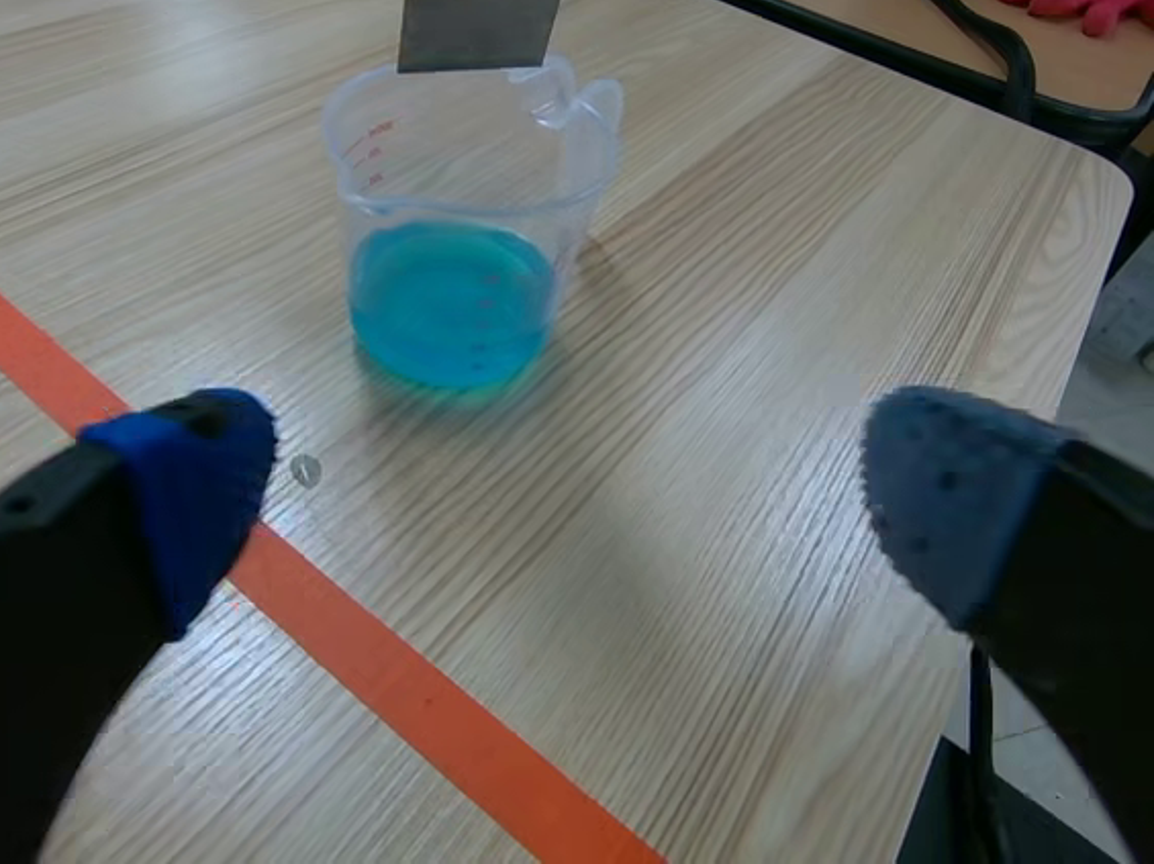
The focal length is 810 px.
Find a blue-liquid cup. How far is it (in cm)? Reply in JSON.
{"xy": [474, 174], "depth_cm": 31.3}
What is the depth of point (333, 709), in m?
0.211
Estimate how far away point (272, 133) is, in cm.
39.7
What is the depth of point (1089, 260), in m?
0.408
